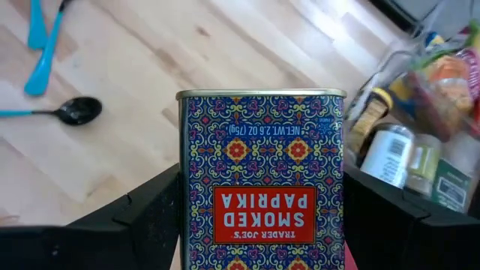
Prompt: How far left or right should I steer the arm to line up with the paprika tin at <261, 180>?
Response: 0.2 cm left

